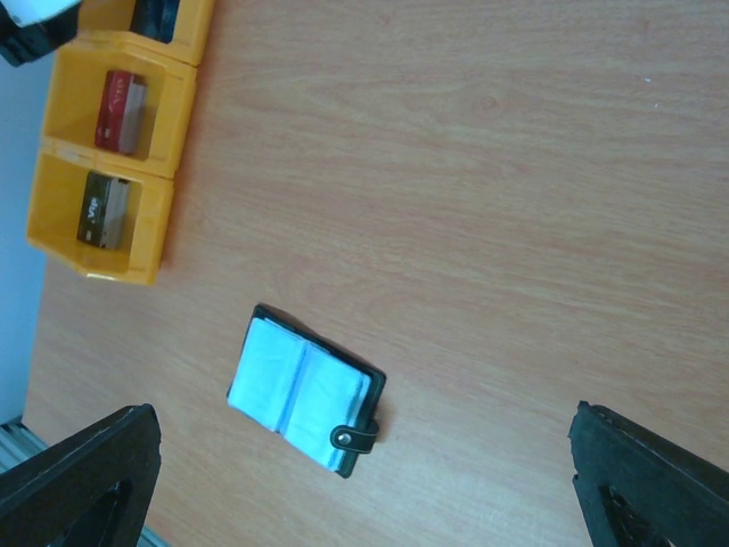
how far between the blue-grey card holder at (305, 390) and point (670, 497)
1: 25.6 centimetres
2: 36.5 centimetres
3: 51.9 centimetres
2
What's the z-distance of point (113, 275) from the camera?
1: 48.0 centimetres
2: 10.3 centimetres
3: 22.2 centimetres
1
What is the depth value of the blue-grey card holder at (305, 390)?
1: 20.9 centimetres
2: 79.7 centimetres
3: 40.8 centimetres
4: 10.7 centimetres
3
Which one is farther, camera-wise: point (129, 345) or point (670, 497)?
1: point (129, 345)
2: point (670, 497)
1
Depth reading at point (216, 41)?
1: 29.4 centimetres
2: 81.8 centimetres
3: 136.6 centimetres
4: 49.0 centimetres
4
